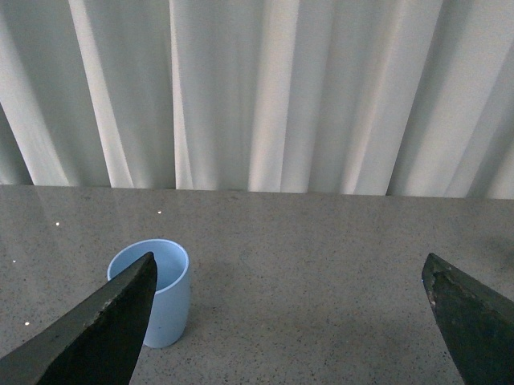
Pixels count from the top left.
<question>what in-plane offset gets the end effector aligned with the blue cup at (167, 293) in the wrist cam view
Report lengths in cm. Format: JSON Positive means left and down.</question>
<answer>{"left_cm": 9.2, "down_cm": 15.8}</answer>
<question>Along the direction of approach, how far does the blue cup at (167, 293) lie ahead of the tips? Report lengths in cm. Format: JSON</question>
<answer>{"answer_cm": 13.7}</answer>
